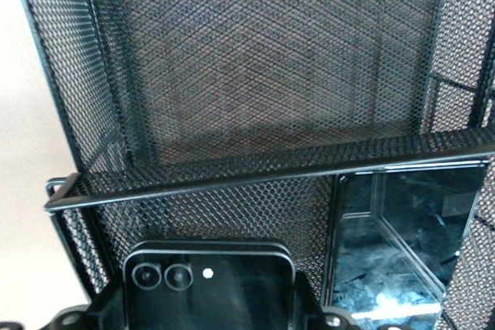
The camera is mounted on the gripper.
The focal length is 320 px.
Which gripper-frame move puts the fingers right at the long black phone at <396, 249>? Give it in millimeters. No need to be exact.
94 mm right; 18 mm up; 1 mm back.
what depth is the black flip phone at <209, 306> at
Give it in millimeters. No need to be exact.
141 mm.
